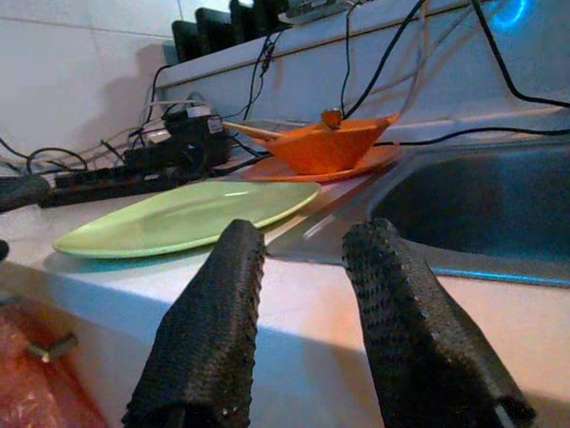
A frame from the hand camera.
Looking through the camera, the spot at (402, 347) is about 7 cm away.
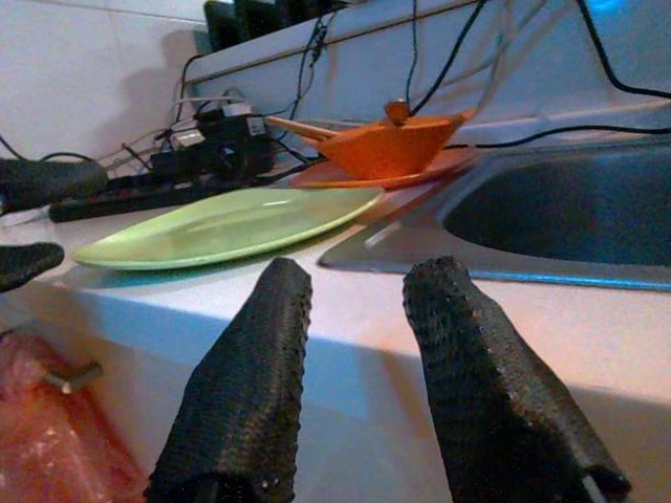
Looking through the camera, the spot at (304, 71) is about 72 cm away.
